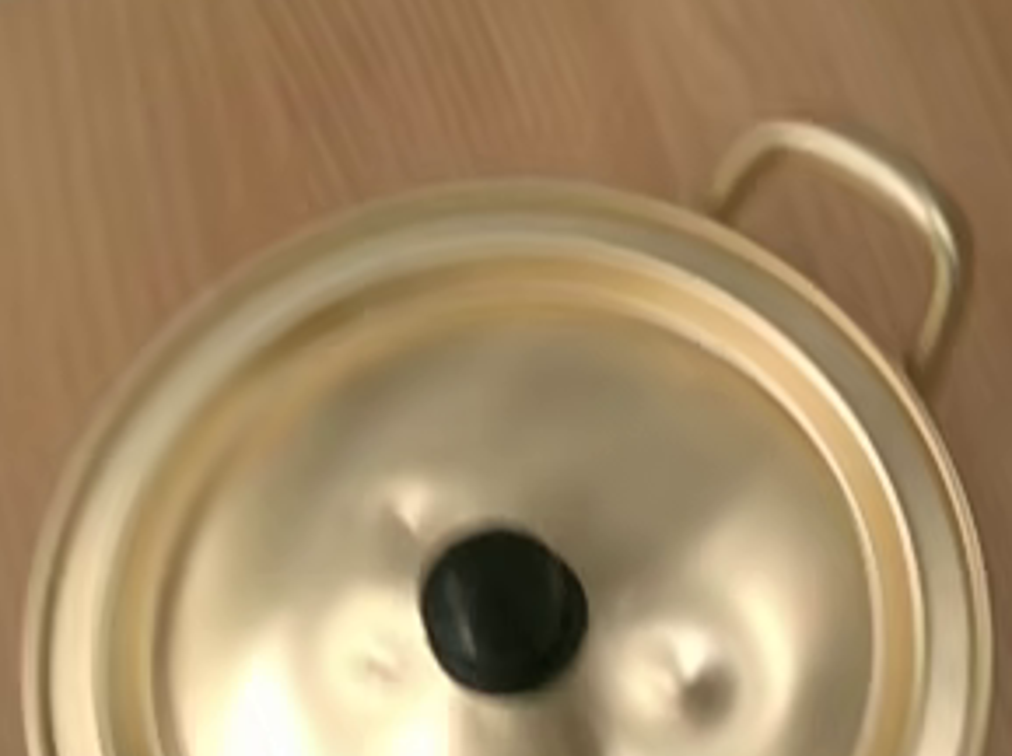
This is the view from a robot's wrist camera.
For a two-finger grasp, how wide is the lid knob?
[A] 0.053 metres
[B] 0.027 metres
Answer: [B]
